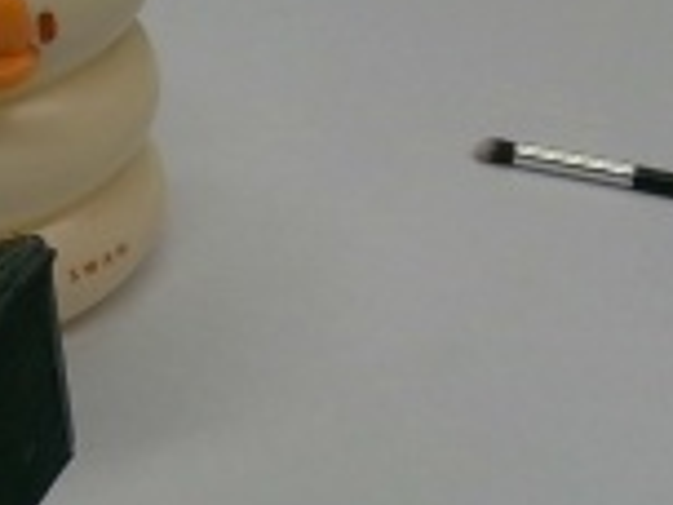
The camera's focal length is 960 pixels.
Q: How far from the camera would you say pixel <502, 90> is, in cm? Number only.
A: 37
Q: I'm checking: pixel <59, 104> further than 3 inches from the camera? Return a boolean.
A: True
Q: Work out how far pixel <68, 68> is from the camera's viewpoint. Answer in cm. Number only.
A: 20
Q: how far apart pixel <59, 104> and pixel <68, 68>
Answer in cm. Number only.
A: 1
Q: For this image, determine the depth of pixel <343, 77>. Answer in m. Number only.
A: 0.37
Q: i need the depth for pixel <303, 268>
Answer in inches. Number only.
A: 11
